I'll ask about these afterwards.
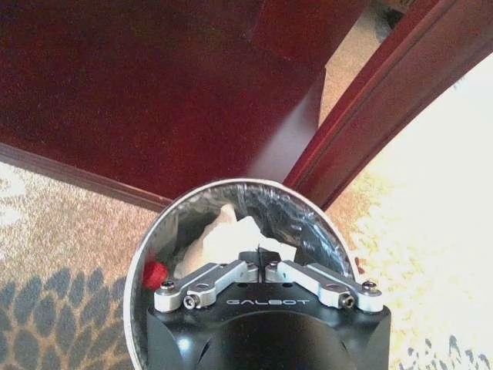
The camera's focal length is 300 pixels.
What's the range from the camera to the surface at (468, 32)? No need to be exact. 234 millimetres.
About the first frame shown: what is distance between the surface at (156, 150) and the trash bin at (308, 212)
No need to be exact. 306 millimetres.
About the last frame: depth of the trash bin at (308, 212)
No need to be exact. 332 millimetres.
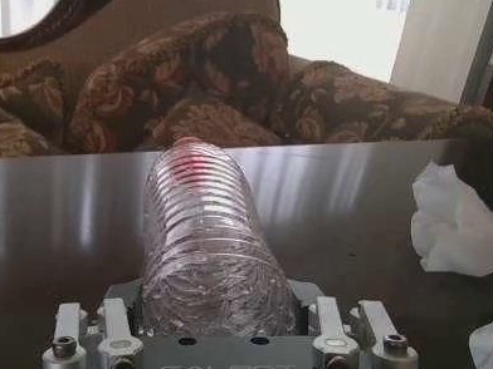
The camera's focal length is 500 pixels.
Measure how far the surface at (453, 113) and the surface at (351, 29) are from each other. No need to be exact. 1673 millimetres.
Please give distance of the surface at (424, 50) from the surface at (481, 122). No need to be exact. 1093 millimetres.
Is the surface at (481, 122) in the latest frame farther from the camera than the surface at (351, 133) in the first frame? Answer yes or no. Yes.
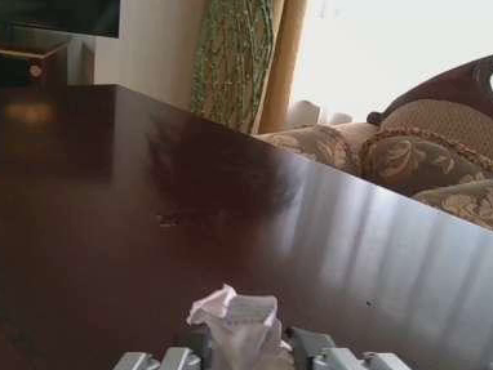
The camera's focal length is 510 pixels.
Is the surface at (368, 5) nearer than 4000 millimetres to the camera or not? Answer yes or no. Yes.
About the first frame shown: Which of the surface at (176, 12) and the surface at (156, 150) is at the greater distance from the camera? The surface at (176, 12).
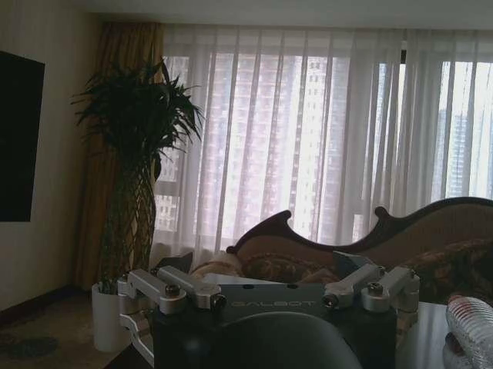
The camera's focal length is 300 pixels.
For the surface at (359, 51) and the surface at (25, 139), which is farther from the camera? The surface at (359, 51).
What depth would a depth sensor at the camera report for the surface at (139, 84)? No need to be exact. 1650 millimetres.
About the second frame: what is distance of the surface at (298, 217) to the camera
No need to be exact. 379 millimetres.
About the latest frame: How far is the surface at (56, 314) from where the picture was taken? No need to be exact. 2043 millimetres.
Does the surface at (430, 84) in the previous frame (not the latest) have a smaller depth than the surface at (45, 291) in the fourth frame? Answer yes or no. Yes.
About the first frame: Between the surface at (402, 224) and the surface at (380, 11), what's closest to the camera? The surface at (402, 224).
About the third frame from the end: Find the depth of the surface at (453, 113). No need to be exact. 1252 millimetres.
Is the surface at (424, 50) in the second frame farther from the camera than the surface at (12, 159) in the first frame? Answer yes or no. Yes.
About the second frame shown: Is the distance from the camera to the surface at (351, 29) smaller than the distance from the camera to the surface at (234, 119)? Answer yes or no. No.
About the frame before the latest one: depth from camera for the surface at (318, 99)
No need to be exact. 2640 millimetres.
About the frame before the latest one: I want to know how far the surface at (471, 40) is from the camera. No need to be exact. 2088 millimetres.
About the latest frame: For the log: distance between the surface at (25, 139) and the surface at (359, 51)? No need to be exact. 2341 millimetres.
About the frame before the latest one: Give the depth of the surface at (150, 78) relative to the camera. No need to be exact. 2723 millimetres.
